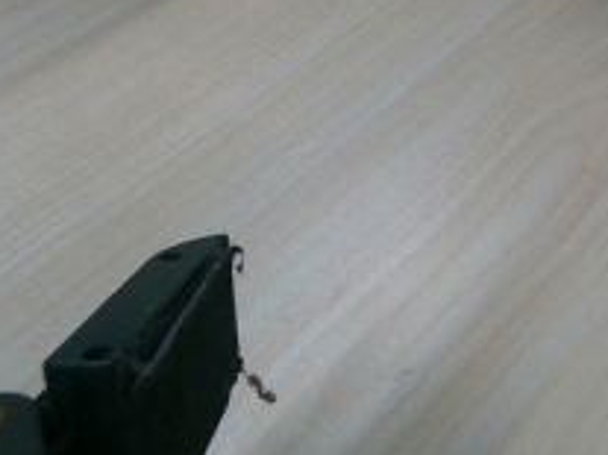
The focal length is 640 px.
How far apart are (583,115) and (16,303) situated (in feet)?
0.50

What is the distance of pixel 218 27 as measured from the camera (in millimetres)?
195

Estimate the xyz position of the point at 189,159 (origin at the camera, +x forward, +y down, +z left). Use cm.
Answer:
(16.7, -1.7, 2.8)

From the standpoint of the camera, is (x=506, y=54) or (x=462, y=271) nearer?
(x=462, y=271)

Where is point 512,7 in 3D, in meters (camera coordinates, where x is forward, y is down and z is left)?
(0.204, -0.073, -0.069)

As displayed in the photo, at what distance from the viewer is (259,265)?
149mm

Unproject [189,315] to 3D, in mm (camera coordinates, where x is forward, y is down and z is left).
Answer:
(79, 11, 13)

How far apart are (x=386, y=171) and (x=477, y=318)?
0.151ft

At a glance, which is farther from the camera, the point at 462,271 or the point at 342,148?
the point at 342,148

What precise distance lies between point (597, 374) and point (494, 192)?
0.05 metres

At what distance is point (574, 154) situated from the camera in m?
0.17

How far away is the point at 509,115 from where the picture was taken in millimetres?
177

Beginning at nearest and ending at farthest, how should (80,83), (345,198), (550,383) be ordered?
(550,383) < (345,198) < (80,83)

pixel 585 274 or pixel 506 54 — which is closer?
pixel 585 274

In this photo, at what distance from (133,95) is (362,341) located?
0.09m

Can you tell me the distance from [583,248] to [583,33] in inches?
3.35

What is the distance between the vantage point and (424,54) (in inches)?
7.50

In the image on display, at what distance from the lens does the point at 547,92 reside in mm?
182

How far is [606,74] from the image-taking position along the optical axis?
7.36 inches

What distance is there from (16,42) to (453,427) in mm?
156

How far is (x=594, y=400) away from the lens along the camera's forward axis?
0.13 meters

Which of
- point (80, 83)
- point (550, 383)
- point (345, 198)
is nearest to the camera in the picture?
point (550, 383)

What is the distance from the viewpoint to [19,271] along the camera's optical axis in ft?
0.49
